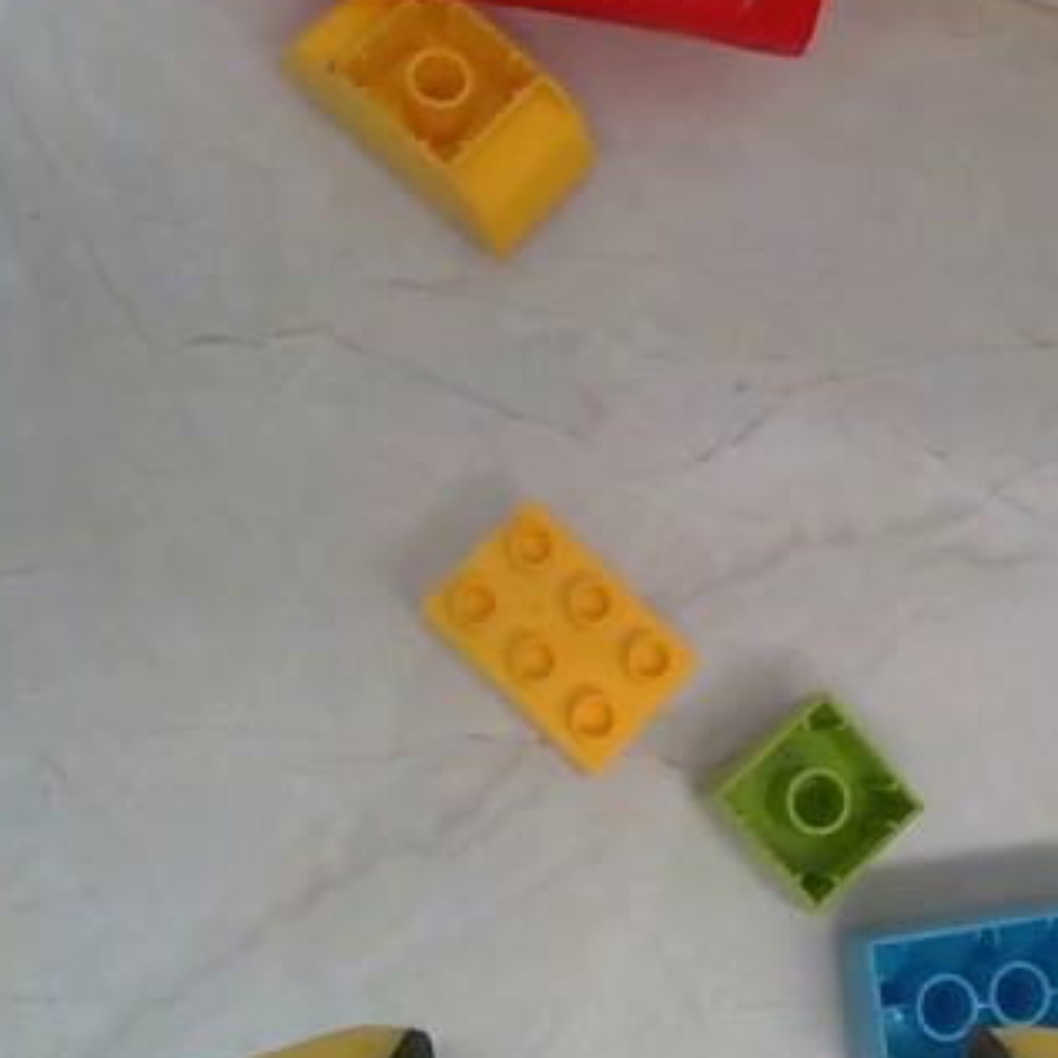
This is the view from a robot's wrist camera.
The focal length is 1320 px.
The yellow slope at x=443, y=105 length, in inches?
I'd say 2.4 inches.
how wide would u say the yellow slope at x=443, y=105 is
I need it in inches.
I'd put it at 1.4 inches.
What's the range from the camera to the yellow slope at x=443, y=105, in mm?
The yellow slope at x=443, y=105 sits about 269 millimeters away.
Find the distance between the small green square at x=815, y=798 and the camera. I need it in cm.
It's roughly 26.9 centimeters from the lens.
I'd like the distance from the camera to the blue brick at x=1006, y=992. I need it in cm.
About 27.3 centimeters from the camera.
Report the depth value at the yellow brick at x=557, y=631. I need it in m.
It's roughly 0.261 meters from the lens.
